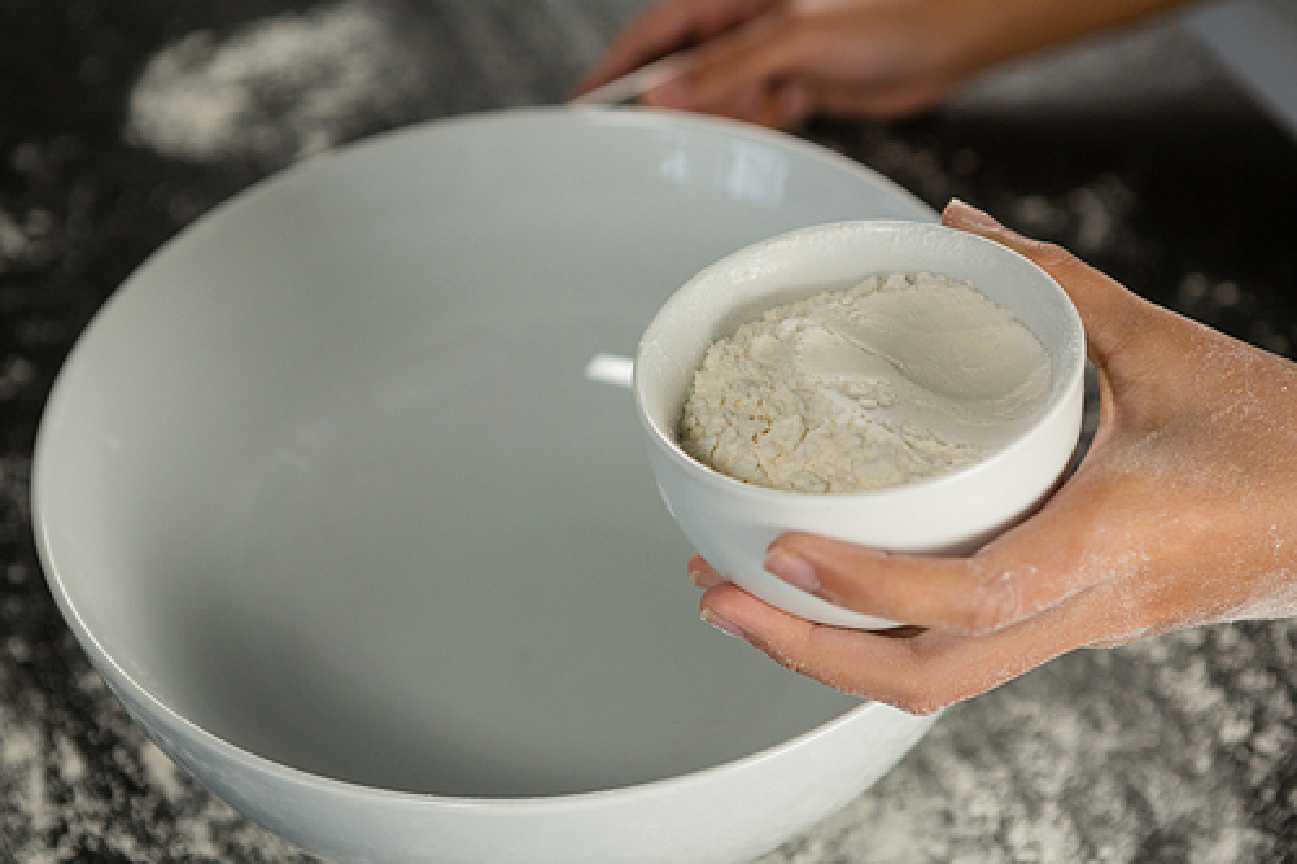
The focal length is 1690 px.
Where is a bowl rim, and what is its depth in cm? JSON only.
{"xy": [341, 784], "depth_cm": 44.0}
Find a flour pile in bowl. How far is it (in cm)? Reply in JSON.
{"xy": [865, 387], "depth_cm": 44.2}
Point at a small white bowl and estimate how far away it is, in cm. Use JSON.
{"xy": [872, 512], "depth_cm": 40.7}
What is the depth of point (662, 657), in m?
0.561
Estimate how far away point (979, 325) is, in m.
0.456
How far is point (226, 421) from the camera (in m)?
0.637
